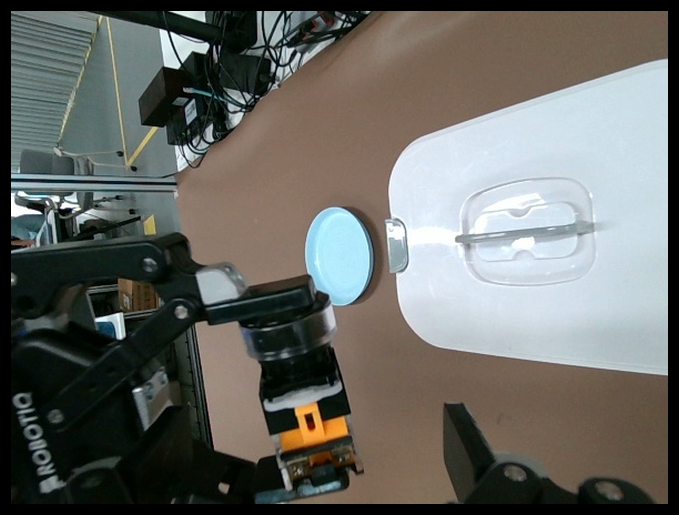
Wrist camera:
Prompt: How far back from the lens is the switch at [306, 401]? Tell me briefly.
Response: Close to 13.8 cm.

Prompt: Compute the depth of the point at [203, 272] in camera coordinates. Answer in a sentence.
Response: The camera is 15.3 cm from the point at [203, 272].

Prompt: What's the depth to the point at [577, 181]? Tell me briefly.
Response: Roughly 35.4 cm from the viewpoint.

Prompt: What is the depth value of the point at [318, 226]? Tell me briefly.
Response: Estimated at 82.8 cm.

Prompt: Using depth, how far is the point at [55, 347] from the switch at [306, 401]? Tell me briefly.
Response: Approximately 10.6 cm.

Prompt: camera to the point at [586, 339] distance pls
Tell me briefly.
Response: Roughly 35.9 cm from the viewpoint.

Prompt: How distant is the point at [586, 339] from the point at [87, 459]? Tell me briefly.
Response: About 36.3 cm apart.

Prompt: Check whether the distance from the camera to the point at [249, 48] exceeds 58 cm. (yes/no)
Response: yes

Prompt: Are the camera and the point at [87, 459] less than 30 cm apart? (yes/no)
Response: yes

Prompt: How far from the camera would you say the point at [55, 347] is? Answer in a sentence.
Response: It's about 16.9 cm away.

